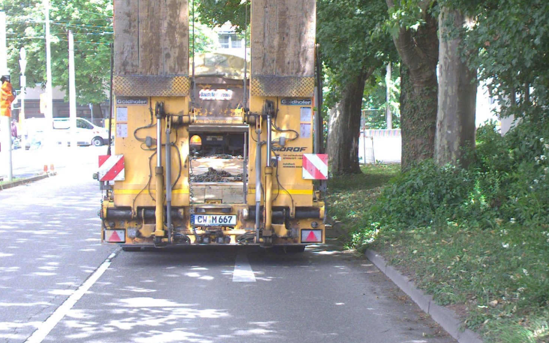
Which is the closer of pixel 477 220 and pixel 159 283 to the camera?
pixel 159 283

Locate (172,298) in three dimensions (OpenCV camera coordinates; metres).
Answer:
(-0.94, 1.16, 11.87)

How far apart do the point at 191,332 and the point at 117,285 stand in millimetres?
3410

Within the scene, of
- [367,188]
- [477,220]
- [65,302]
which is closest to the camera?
[65,302]

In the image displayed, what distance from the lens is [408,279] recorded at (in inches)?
502

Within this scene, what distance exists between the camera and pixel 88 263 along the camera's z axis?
1454 cm

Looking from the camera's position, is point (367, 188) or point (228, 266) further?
point (367, 188)

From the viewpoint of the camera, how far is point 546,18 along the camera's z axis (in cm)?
906

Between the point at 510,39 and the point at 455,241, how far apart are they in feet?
17.7

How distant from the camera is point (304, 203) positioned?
14.1 metres

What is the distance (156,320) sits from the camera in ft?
34.5

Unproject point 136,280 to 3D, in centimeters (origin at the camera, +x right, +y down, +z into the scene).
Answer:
(-145, 115, 1358)

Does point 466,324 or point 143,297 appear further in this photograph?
point 143,297

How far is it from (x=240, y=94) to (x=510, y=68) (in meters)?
15.4

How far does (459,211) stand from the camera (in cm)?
1656

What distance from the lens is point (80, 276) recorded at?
13.5 m

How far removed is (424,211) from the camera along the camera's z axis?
1689cm

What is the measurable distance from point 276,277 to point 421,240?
2.39m

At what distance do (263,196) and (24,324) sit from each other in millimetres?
4391

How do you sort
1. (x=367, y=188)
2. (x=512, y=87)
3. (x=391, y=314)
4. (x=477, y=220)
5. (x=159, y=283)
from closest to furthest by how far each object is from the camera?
(x=512, y=87), (x=391, y=314), (x=159, y=283), (x=477, y=220), (x=367, y=188)

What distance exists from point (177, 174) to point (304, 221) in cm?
149

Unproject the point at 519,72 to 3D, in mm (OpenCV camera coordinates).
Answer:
(1868, -752, 9845)

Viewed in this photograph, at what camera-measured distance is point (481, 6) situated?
1024 centimetres
